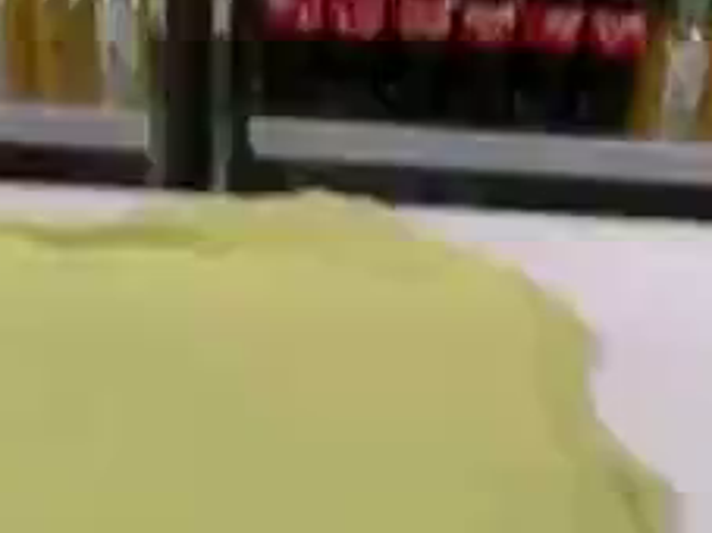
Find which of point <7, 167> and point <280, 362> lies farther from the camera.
point <7, 167>
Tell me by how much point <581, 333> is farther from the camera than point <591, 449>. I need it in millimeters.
107 mm
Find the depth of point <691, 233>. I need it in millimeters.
698 mm
